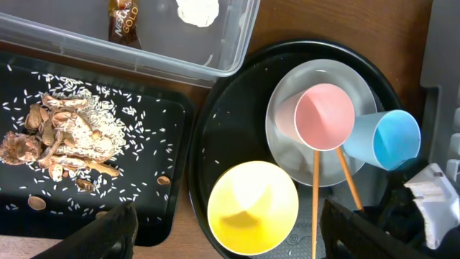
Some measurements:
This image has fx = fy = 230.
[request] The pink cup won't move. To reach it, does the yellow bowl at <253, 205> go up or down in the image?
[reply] up
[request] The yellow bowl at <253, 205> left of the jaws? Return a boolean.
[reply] False
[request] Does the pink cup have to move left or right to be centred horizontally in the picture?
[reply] left
